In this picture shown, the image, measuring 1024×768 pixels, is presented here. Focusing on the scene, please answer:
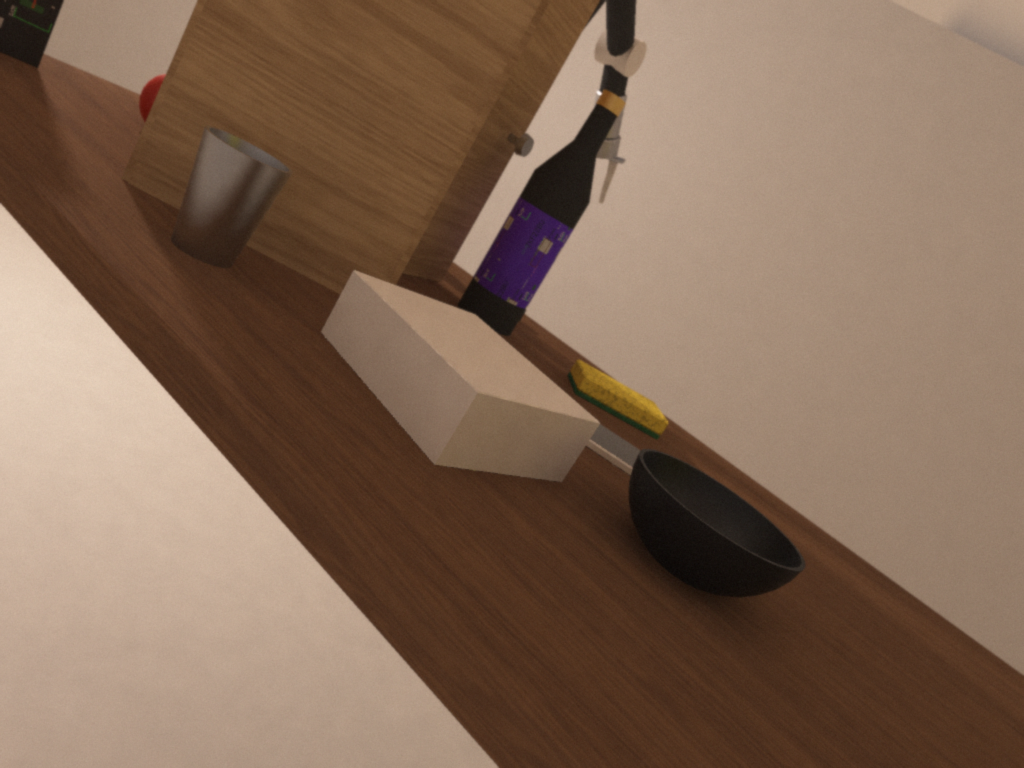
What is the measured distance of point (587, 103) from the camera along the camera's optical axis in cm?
363.9

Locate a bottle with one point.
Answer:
[539, 225]

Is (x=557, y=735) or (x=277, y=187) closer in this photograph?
(x=557, y=735)

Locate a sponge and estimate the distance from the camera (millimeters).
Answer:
[617,399], 830 millimeters

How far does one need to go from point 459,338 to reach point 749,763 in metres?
0.312

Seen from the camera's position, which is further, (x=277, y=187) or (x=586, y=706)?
(x=277, y=187)

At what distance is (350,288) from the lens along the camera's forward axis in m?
0.533

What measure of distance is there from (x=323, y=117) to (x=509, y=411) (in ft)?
1.070

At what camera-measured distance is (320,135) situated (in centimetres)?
62.3

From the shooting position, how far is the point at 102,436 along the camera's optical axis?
1829mm

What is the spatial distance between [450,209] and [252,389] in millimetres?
534

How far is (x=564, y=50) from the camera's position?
0.886 metres

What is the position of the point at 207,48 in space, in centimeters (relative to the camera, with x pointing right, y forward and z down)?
(-24.3, 59.3, -26.8)

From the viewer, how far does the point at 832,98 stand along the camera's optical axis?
3.322 meters

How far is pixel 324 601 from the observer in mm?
1731

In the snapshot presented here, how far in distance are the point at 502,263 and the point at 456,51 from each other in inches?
11.48

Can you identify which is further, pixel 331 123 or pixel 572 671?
pixel 331 123

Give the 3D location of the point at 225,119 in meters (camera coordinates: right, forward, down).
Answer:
(-0.236, 0.611, -0.218)

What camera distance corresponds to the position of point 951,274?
325.1 centimetres
